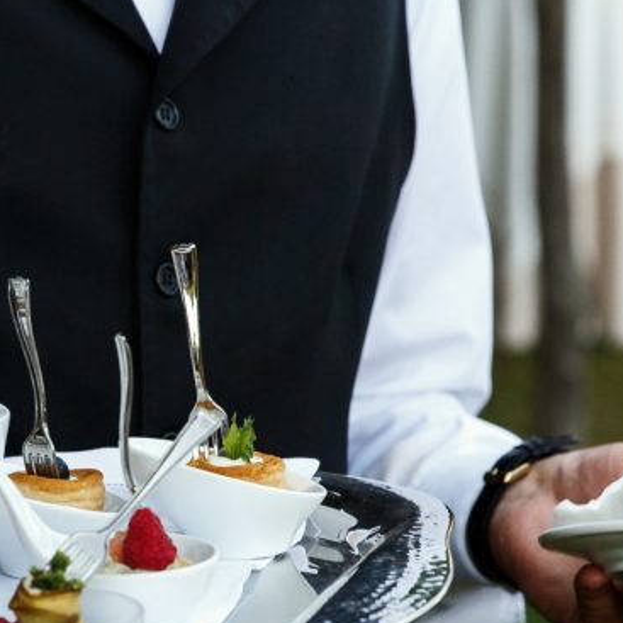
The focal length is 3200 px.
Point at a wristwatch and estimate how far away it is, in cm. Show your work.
Location: (496, 493)
Edges: (472, 562), (535, 438)
Span in pixels = sqrt((535 - 472)**2 + (562 - 438)**2) = 139 px
Physical span ~ 7.0 cm
Depth = focal length * physical span / span in pixels = 3200 * 7.0 / 139 = 161.2 cm
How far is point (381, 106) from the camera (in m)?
1.629
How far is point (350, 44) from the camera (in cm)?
161.0
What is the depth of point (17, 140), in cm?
150.9
